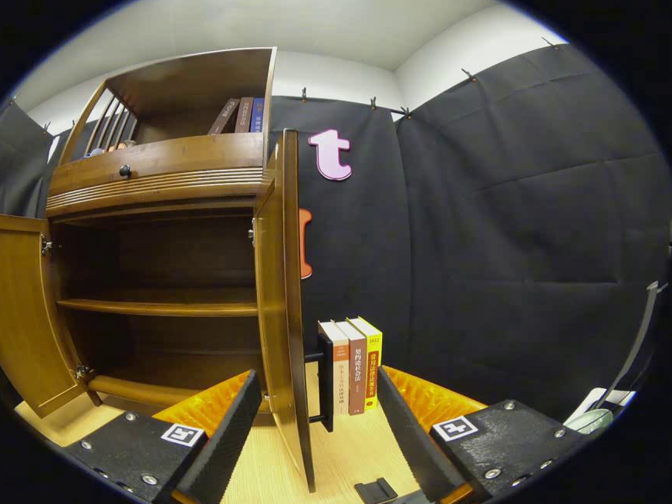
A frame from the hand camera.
<question>Is the separation between the surface at [263, 150] and the camera under 260 mm? Answer in JSON.</question>
<answer>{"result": false}</answer>
<question>Is the separation between the surface at [493, 240] and the camera under 500 mm? Answer in JSON.</question>
<answer>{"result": false}</answer>
<question>Is the separation between the surface at [310, 167] and the camera under 2000 mm? Answer in JSON.</question>
<answer>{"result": true}</answer>
<question>Is the separation between the surface at [378, 107] and the camera under 3000 mm? Answer in JSON.</question>
<answer>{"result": true}</answer>
